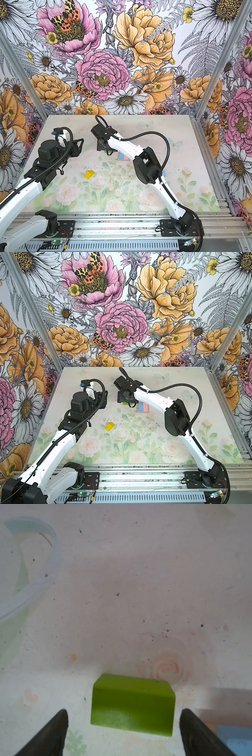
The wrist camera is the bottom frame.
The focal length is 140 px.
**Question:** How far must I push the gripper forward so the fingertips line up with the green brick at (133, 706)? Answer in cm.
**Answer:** 1

